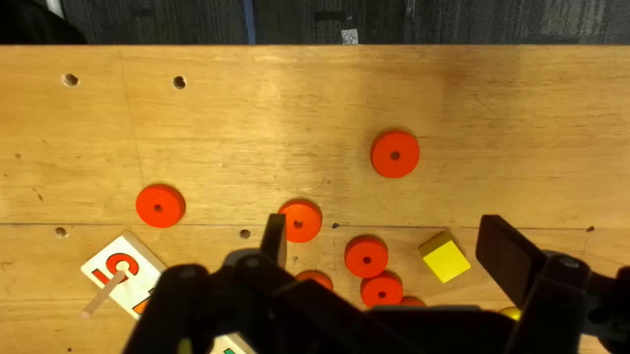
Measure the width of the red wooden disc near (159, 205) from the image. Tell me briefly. Roughly 0.038m.
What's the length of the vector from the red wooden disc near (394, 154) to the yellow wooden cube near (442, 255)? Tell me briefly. Roughly 0.093m in a straight line.
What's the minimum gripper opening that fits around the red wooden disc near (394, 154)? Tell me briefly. Just about 0.036m.
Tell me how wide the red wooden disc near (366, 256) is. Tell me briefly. About 0.036m, judging by the image.
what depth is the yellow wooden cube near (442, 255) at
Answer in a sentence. I'd say 0.293m.
